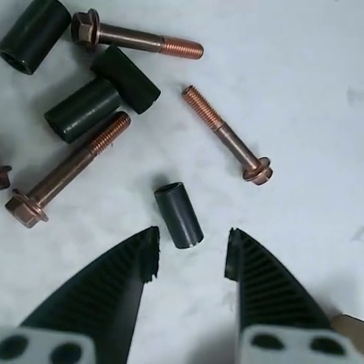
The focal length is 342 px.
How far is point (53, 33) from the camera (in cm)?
16.1
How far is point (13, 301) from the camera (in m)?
0.16
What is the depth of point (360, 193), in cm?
25.3
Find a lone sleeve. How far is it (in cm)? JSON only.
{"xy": [178, 215], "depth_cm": 18.4}
